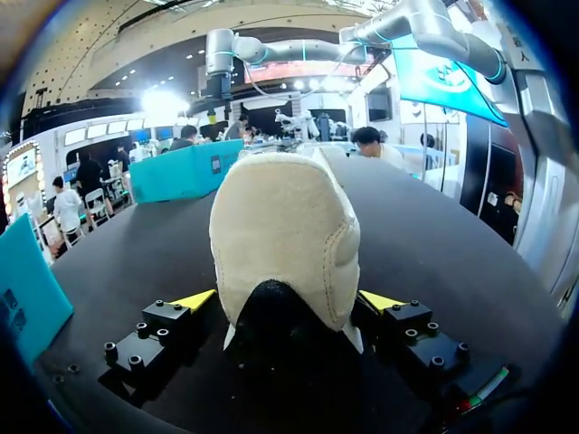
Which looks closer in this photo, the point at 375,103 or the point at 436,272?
the point at 436,272

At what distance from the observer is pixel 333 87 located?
4831mm

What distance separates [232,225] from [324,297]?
0.045 metres

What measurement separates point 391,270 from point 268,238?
0.162 m

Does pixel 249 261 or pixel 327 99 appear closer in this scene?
pixel 249 261

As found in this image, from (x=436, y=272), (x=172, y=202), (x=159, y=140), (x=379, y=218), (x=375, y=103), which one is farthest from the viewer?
(x=159, y=140)

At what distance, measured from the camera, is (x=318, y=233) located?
6.8cm

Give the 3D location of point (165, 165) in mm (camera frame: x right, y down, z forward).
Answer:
(-338, -156, 433)

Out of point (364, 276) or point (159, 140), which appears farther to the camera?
point (159, 140)

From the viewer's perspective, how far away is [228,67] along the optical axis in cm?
49.0

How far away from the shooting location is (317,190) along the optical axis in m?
0.067

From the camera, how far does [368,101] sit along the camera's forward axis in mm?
4503

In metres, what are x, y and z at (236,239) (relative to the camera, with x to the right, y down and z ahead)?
(-0.020, 0.007, 0.072)

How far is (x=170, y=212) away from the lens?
15.29 inches

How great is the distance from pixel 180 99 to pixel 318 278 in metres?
7.342

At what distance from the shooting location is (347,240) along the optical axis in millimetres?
70

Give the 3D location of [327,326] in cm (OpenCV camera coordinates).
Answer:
(1.7, 4.4, 6.9)

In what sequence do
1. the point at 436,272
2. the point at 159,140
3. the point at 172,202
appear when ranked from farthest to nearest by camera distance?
the point at 159,140 → the point at 172,202 → the point at 436,272

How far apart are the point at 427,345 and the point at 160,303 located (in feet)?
0.371

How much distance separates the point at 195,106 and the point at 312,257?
7316mm

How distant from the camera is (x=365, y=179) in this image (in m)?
0.519

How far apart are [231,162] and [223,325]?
1.981ft

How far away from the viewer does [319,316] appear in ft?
0.227
